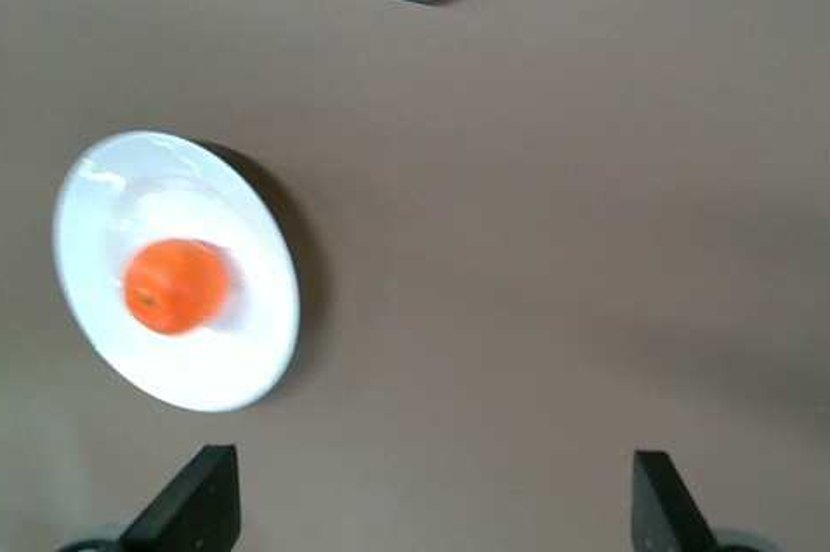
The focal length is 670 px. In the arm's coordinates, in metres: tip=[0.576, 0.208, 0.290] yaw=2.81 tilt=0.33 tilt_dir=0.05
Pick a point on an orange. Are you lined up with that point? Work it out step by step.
Orange: pixel (177, 280)
Spot straight below the gripper: (601, 211)
Gap right in the picture ≈ -0.297 m
Gap up in the picture ≈ -0.056 m
Picture right, in the arm's axes = (cos(yaw), sin(yaw)) = (cos(2.81), sin(2.81)) = (-0.946, 0.326)
Picture up, in the arm's axes = (-sin(yaw), cos(yaw)) = (-0.326, -0.946)
Move = gap right * picture right + gap up * picture up = -0.297 * (-0.946, 0.326) + (-0.056) * (-0.326, -0.946) = (0.299, -0.044) m
Goal = tip + move = (0.576, 0.208) + (0.299, -0.044) = (0.875, 0.164) m
Distance to move = sqrt(0.299^2 + (-0.044)^2) = 0.302 m
Lined up (within 0.02 m)? 0.302 >= 0.02, so no
